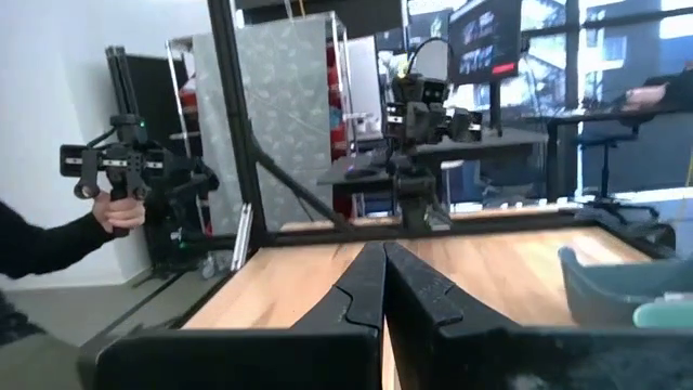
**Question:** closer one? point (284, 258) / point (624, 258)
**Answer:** point (624, 258)

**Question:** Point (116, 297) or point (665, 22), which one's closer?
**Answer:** point (116, 297)

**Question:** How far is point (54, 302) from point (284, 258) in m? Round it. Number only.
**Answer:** 2.9

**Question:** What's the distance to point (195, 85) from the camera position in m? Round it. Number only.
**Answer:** 2.5

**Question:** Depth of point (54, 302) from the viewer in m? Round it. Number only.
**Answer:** 2.6

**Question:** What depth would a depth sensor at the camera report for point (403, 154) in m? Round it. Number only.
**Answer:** 0.7

